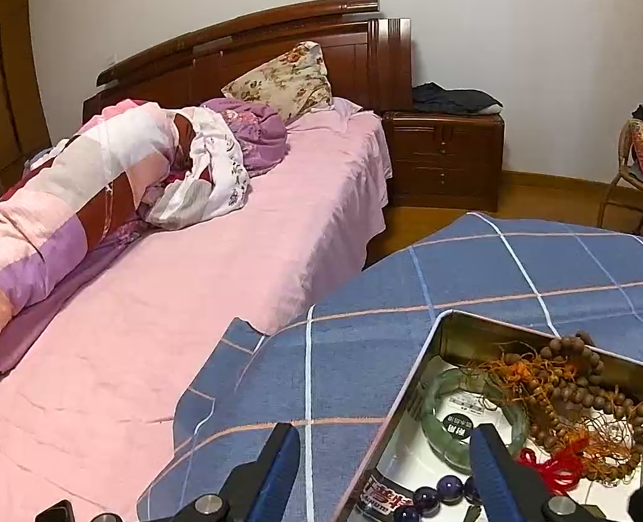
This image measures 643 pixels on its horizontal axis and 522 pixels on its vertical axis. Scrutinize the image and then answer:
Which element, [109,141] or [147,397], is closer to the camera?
[147,397]

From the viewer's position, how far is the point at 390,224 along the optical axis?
1.652 meters

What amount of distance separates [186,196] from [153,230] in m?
0.127

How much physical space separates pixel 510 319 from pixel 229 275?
49.9cm

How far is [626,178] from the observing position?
1026mm

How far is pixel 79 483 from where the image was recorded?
0.329 m

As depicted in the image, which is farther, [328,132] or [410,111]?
[410,111]

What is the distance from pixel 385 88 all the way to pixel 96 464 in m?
1.739

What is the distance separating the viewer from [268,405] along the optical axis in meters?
0.219

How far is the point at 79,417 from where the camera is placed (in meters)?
0.417

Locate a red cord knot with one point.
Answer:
[553,472]

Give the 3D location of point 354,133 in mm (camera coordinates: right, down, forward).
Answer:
(110, -494, 1392)

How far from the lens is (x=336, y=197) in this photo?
3.040 ft

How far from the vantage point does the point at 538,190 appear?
6.072 feet

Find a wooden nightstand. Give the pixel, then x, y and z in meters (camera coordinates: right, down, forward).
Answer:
[443,158], at (0.532, -0.481, 1.606)

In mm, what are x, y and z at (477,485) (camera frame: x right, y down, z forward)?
(44, 64, 87)

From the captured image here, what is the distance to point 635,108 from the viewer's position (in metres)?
1.464

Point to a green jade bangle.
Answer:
(443, 439)

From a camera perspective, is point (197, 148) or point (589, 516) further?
point (197, 148)

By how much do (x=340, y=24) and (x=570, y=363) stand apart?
73.08 inches
